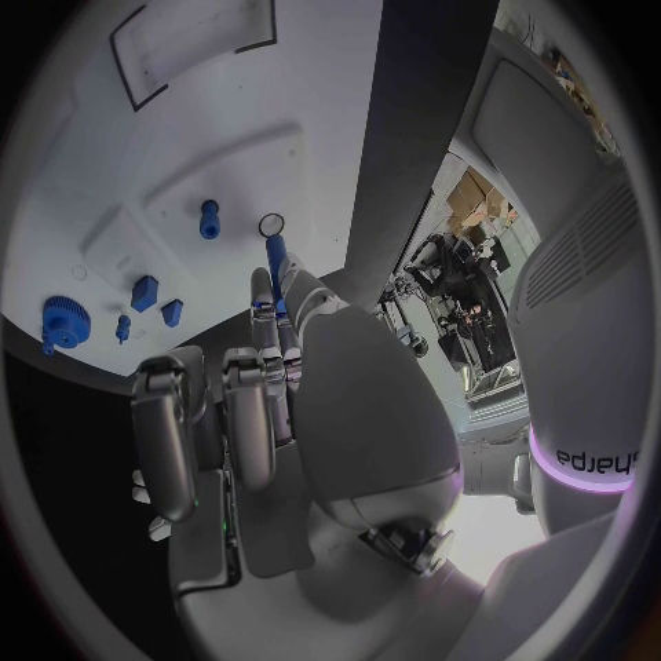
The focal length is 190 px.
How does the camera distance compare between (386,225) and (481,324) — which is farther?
(481,324)

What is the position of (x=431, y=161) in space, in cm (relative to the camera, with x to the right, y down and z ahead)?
(12.0, -15.2, 15.6)

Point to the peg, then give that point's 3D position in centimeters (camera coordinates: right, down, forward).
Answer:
[274, 260], at (-4.0, -4.3, 13.8)

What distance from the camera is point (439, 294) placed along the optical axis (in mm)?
2250

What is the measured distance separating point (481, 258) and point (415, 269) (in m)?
1.013

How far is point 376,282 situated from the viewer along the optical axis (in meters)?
0.357

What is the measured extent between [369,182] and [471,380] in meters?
3.067

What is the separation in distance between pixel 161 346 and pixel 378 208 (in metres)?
0.315

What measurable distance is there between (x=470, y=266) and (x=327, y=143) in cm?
292.0

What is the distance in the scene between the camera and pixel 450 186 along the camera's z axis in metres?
1.376

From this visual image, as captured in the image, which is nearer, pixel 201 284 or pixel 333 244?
pixel 201 284

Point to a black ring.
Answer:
(270, 225)

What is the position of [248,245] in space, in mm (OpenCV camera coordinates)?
(-69, -60, 150)

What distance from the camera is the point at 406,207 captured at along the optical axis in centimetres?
20.8

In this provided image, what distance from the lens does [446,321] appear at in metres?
2.385

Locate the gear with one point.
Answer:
(58, 321)

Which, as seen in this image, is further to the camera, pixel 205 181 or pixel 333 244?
pixel 333 244

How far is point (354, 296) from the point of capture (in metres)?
0.364

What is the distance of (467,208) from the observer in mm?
1378

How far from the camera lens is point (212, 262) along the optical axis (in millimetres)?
143

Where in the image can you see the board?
[83,139]
